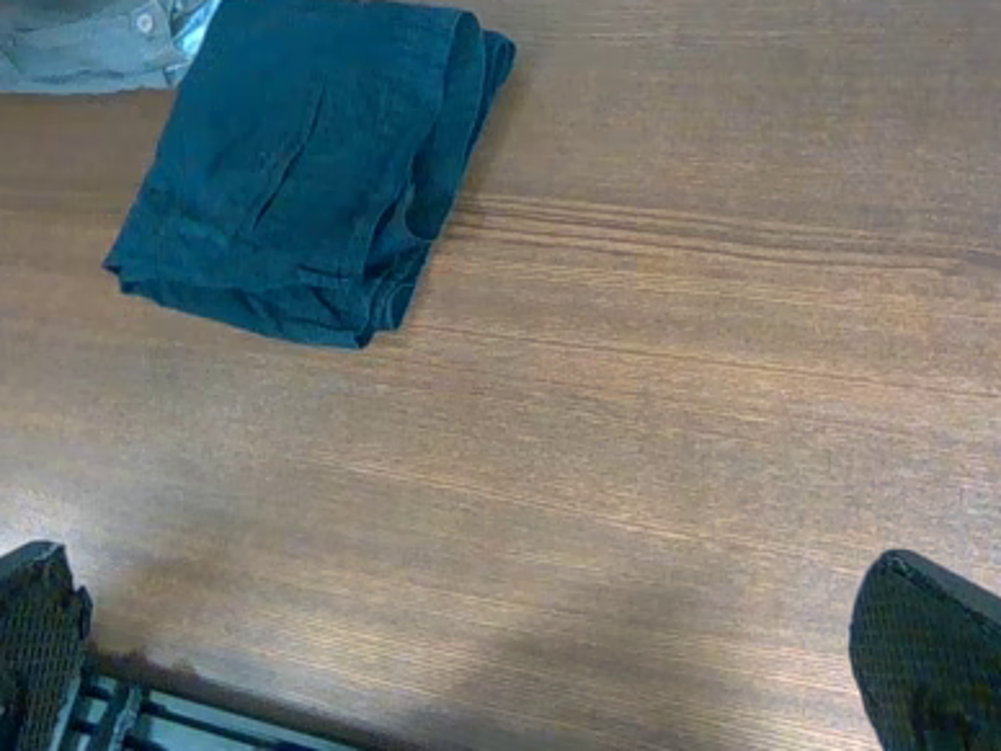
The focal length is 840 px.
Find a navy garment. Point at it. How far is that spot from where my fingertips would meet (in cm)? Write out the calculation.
Where the fingertips would meet: pixel (463, 592), depth: about 9.5 cm
Navy garment: pixel (336, 91), depth: about 64.0 cm
Ahead = object depth - fingertip depth = 64.0 - 9.5 = 54.5 cm
Right of the fingertips: about -9.8 cm
Down from the fingertips: about -18.2 cm
Total distance = sqrt(ahead^2 + right^2 + down^2) = sqrt(54.5^2 + (-9.8)^2 + (-18.2)^2) = 58.3 cm
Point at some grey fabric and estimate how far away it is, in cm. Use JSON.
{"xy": [91, 29], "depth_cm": 72.3}
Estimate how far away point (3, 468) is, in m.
0.626
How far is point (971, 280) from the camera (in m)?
0.488
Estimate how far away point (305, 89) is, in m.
0.647
